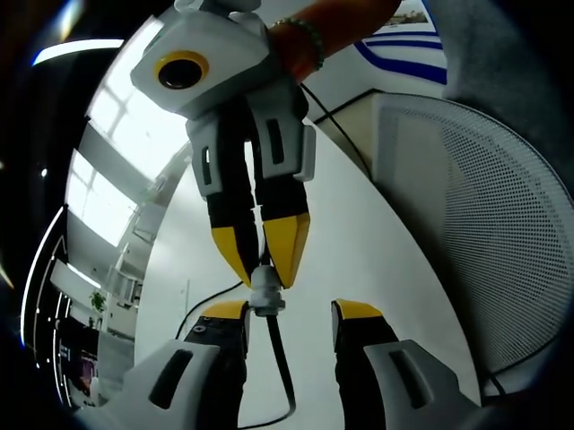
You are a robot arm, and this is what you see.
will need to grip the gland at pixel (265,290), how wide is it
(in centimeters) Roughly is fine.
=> 2 cm
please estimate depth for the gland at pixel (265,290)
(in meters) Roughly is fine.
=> 0.11 m
